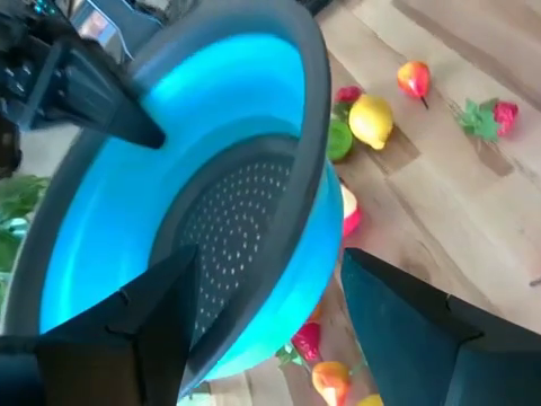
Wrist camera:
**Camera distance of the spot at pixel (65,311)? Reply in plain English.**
The camera depth at the spot at pixel (65,311) is 19.2 centimetres.

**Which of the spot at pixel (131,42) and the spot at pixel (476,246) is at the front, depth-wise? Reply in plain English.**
Out of the spot at pixel (131,42) and the spot at pixel (476,246), closest to the camera is the spot at pixel (476,246).

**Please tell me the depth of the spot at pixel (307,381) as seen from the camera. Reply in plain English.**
The distance between the camera and the spot at pixel (307,381) comes out to 33.6 centimetres.

